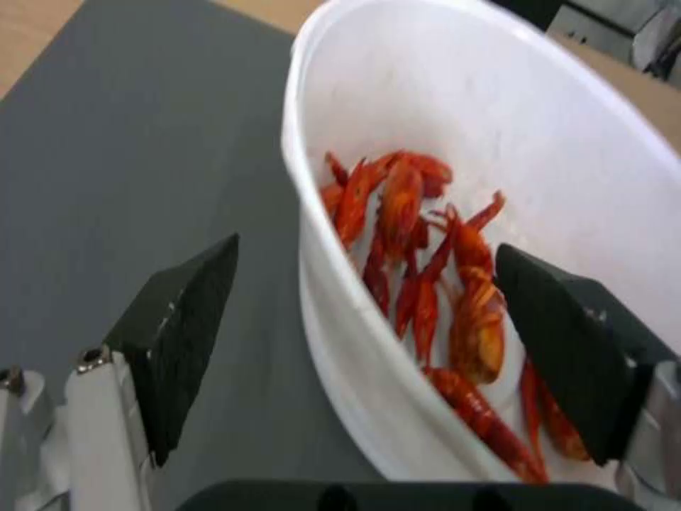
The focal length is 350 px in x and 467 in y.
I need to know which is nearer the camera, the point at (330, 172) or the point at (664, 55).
point at (330, 172)
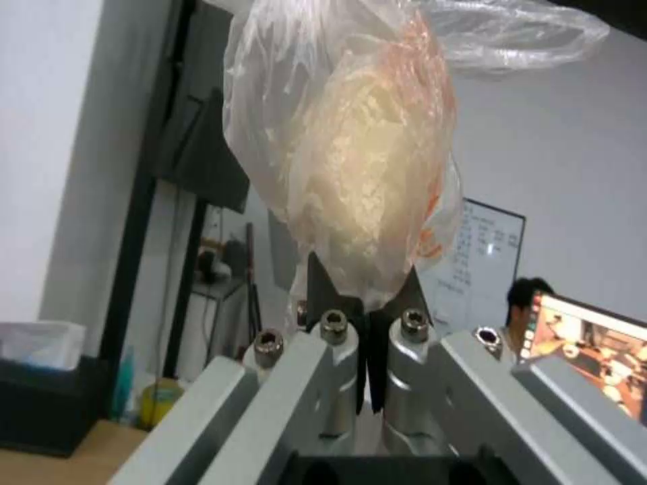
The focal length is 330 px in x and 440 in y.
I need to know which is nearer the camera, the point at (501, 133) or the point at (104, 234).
point at (104, 234)
